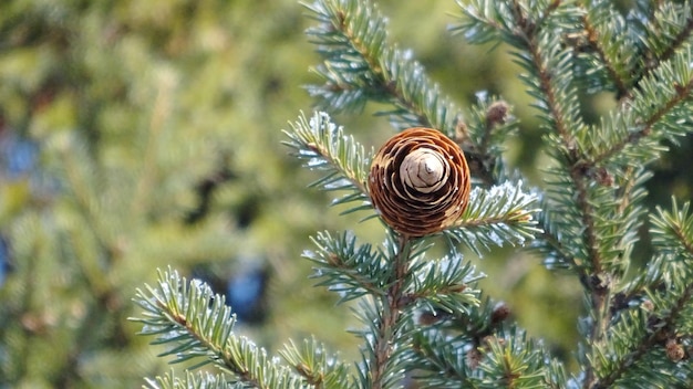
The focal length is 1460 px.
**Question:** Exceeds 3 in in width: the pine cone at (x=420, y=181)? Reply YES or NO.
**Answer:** NO

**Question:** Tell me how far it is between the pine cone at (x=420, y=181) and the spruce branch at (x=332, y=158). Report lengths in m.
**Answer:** 0.038 m

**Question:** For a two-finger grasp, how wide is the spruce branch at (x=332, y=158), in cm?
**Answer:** 2.1 cm

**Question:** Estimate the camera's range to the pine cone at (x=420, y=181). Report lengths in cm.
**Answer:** 47.4 cm

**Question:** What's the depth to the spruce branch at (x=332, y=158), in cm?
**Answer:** 49.7 cm

